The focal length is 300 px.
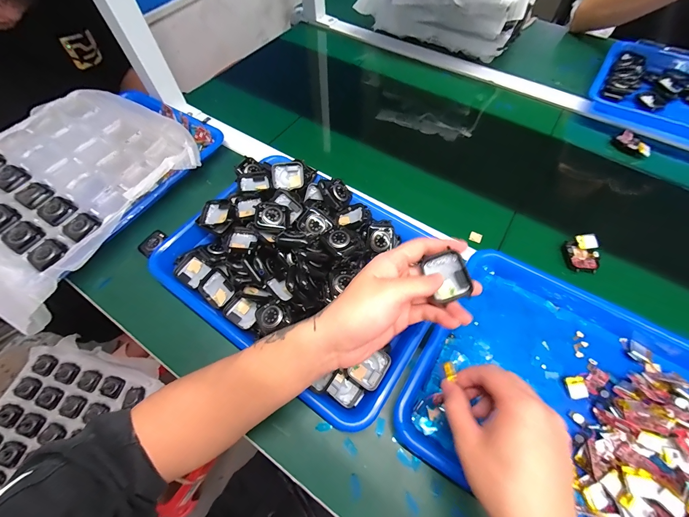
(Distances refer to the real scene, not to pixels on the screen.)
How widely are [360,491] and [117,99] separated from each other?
64.8 cm

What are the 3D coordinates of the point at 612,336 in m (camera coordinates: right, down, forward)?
(0.312, 0.091, 0.348)

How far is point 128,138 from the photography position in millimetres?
472

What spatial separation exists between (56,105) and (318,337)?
0.61 m

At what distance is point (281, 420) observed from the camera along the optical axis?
0.31 m

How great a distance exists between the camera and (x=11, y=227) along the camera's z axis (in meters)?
0.39

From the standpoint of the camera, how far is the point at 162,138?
17.51 inches

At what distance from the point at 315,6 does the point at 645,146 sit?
28.06 inches

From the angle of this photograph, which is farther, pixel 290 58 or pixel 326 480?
pixel 290 58

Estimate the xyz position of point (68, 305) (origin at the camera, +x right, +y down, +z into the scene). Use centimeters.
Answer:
(-60.4, 10.2, 65.6)

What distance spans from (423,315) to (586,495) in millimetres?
224

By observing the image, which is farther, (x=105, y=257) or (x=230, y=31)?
(x=230, y=31)

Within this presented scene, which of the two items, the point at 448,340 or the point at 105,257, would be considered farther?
the point at 105,257

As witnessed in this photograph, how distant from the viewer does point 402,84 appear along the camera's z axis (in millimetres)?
720

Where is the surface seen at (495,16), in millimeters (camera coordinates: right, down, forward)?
(268, -429, 531)

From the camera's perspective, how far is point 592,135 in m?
0.55

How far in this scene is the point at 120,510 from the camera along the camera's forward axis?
228mm

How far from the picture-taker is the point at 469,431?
23.7cm

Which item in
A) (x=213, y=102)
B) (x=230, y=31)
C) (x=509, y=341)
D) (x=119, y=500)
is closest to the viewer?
(x=119, y=500)

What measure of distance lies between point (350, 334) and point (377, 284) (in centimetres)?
4.4

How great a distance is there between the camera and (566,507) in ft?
0.68

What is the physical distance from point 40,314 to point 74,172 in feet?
0.69

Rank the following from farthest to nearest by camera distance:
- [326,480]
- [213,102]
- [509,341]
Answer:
[213,102] > [509,341] > [326,480]
